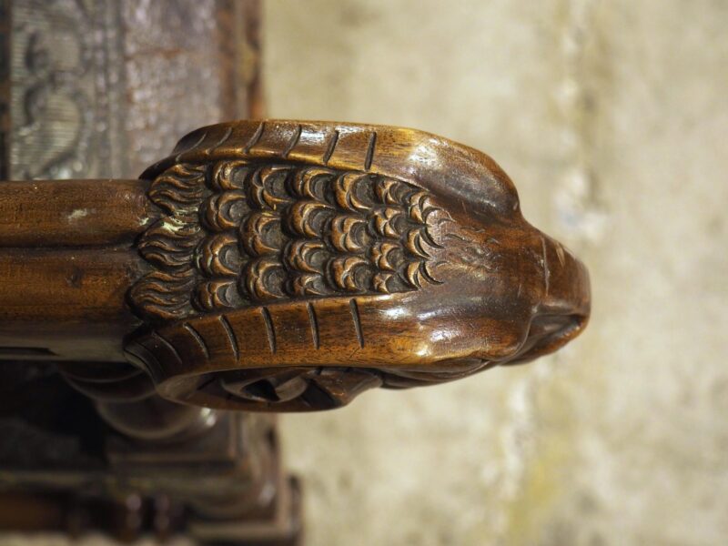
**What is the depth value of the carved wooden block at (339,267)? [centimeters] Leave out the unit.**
42.5

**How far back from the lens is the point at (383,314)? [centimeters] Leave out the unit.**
42.3

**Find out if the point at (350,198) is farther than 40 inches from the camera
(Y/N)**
N

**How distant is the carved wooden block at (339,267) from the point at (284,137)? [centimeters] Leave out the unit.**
5.0

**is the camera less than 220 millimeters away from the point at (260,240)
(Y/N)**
N

